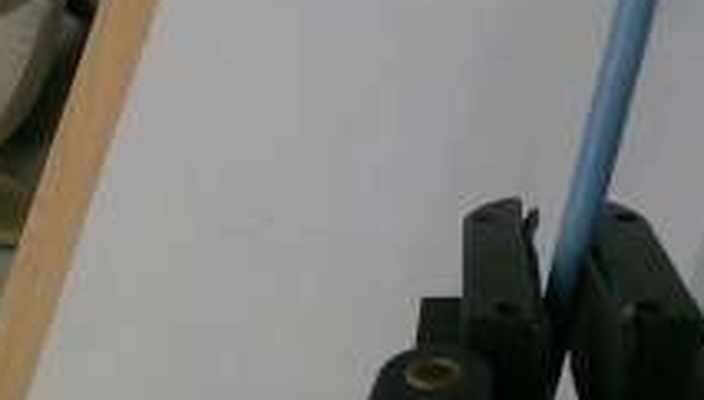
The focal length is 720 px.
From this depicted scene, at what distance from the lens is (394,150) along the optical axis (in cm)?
19.6

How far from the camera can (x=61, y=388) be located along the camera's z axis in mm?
292

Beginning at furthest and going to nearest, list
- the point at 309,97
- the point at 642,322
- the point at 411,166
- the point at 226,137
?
1. the point at 226,137
2. the point at 309,97
3. the point at 411,166
4. the point at 642,322

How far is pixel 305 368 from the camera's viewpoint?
0.204 meters

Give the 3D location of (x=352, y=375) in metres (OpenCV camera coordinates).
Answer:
(0.001, 0.046, 0.191)

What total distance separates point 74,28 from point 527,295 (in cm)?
180.1

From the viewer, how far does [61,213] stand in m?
0.360

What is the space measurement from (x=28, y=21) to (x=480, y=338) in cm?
176.1

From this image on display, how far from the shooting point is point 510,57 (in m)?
0.175

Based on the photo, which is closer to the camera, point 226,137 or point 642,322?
point 642,322

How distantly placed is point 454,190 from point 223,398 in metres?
0.101

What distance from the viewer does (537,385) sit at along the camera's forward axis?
0.075 metres

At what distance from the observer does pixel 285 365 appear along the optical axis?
8.24 inches

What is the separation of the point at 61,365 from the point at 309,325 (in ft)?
0.446

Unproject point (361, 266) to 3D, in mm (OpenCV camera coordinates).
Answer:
(3, 18, 196)

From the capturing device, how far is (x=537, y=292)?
3.26 inches

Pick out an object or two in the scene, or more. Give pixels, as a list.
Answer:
- wire (613, 97)

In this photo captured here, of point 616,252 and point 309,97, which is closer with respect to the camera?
point 616,252
